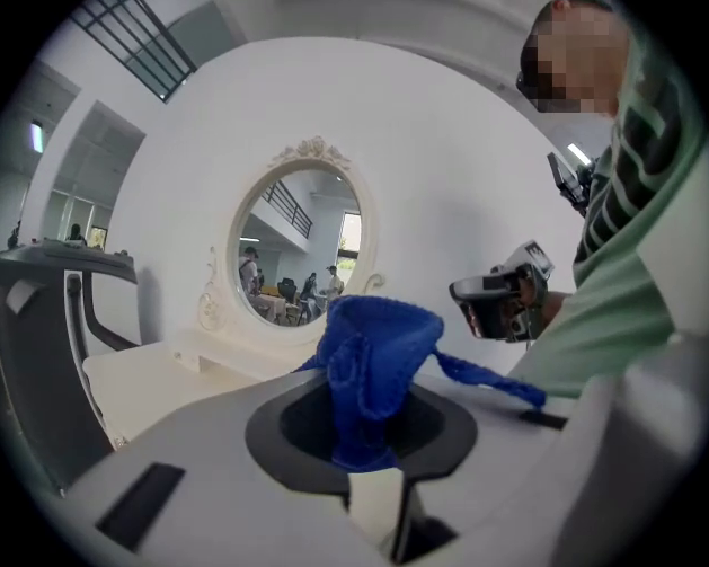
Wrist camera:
measured depth of the point at column 368, row 273: 47.1 cm
measured depth of the point at column 431, row 405: 6.2 cm
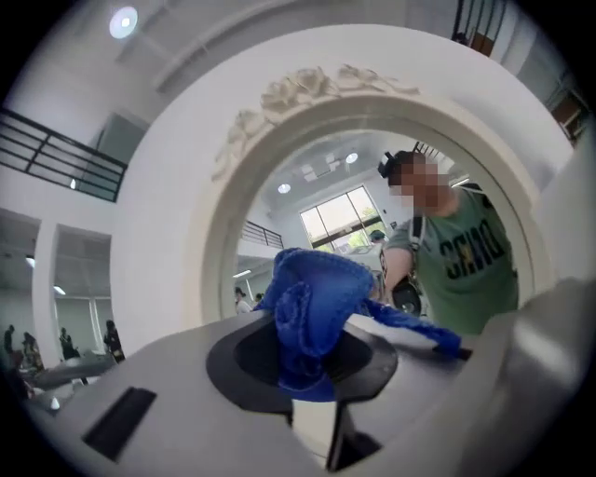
measured depth of the point at column 308, row 306: 8.4 cm
measured depth of the point at column 294, row 279: 9.6 cm
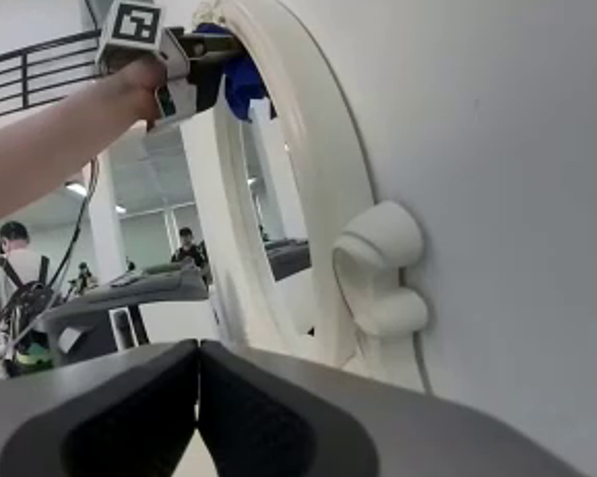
measured depth of the point at column 253, row 228: 70.0 cm
measured depth of the point at column 151, row 108: 30.8 cm
